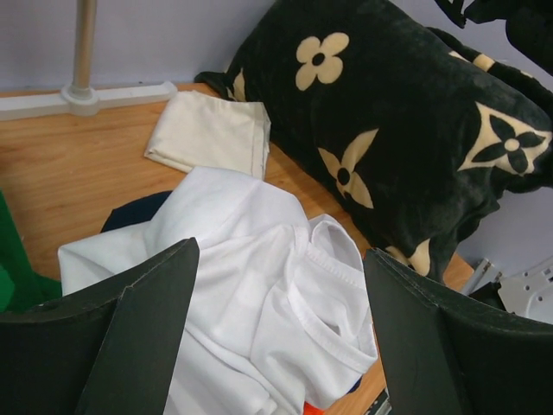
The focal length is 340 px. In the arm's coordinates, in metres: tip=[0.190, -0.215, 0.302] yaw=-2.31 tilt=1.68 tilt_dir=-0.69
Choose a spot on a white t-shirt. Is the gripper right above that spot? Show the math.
White t-shirt: pixel (277, 337)
Going straight down, the gripper lands at: (222, 346)
Offset right in the image ≈ 0.035 m
Offset up in the image ≈ 0.010 m
Image right, in the arm's axes = (cos(yaw), sin(yaw)) = (cos(-2.31), sin(-2.31)) = (-0.674, -0.739)
Image up, in the arm's axes = (-sin(yaw), cos(yaw)) = (0.739, -0.674)
Move = offset right × image right + offset up × image up = 0.035 × (-0.674, -0.739) + 0.010 × (0.739, -0.674) = (-0.016, -0.033) m
Target = tip + move = (0.190, -0.215) + (-0.016, -0.033) = (0.174, -0.248) m
Distance to move = √((-0.016)² + (-0.033)²) = 0.037 m
Lined up (within 0.02 m)? 0.037 ≥ 0.02, so no
